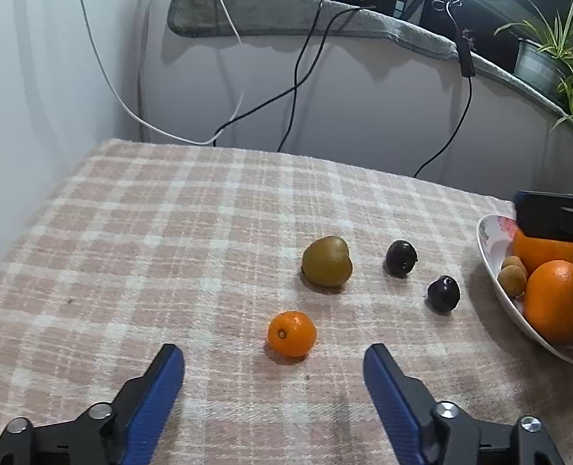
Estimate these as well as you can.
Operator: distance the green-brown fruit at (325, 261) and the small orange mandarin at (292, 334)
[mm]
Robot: 59 mm.
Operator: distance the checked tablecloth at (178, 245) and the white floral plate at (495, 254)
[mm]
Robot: 277 mm.
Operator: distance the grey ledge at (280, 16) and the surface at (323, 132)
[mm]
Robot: 204 mm.
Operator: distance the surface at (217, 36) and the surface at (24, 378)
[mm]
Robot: 455 mm.
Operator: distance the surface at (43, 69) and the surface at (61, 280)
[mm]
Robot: 188 mm.
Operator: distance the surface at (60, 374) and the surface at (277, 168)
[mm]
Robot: 258 mm.
